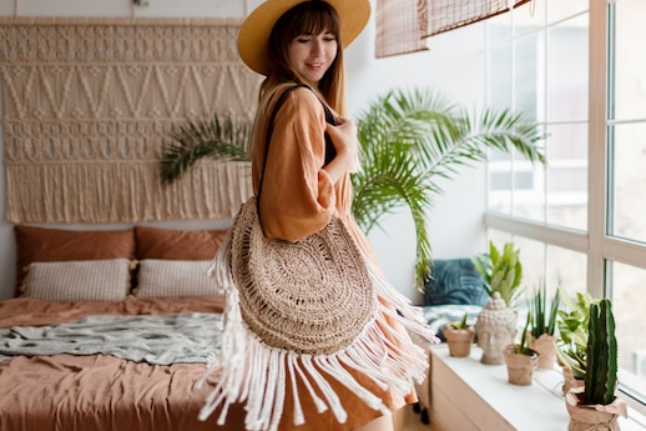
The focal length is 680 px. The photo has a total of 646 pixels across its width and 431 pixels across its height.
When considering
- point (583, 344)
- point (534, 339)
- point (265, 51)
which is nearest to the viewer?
point (265, 51)

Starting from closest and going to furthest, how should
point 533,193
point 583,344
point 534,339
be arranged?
point 583,344
point 534,339
point 533,193

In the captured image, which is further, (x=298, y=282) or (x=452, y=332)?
(x=452, y=332)

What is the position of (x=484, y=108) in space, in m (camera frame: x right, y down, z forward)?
(1.04, -0.69, 4.36)

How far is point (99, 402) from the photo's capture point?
229 cm

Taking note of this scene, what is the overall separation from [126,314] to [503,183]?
236 cm

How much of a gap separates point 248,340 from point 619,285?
1.92 metres

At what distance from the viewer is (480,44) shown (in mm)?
4349

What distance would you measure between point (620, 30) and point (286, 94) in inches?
69.6

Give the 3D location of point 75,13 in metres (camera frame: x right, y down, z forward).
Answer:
(-1.49, -1.22, 4.07)

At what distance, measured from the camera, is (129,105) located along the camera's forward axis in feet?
13.6

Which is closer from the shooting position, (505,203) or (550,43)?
(550,43)

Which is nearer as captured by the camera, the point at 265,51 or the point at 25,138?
the point at 265,51

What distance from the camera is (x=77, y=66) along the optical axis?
409 centimetres

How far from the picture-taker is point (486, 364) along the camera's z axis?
3.10m

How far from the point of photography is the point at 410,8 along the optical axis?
362 centimetres

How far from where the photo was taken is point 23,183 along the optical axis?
410 centimetres

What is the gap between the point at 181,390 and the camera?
92.8 inches

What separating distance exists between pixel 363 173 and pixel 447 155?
0.56 metres

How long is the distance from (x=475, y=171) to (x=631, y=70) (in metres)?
1.73

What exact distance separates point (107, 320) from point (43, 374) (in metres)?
0.74

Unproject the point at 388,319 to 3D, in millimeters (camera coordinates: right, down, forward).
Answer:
(174, 275, 1813)

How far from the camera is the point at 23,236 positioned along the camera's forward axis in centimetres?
406
